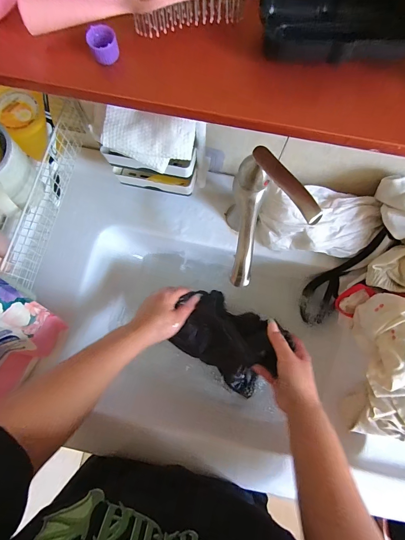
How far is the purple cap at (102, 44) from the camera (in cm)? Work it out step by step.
Edges: (103, 24), (103, 65)
Physical span ≈ 3.2 cm
Apparent span = 65 − 24 = 41 px
Focal length ≈ 280 px
Distance = focal length × physical span / apparent span = 280 × 3.2 / 41 = 21.9 cm
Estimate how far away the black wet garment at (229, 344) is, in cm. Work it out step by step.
Edges: (178, 300), (276, 375)
Physical span ≈ 21.0 cm
Apparent span = √((276 − 178)² + (375 − 300)²) = 123 px
Distance = focal length × physical span / apparent span = 280 × 21.0 / 123 = 47.8 cm
